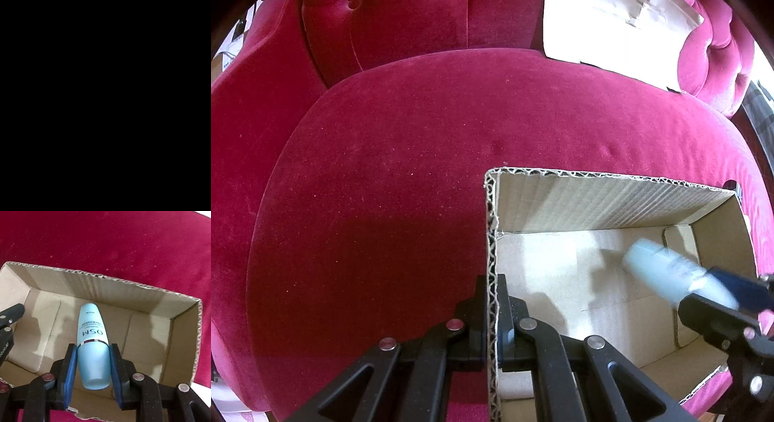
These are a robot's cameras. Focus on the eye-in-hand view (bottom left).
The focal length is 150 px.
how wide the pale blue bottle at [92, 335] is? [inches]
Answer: Approx. 0.9 inches
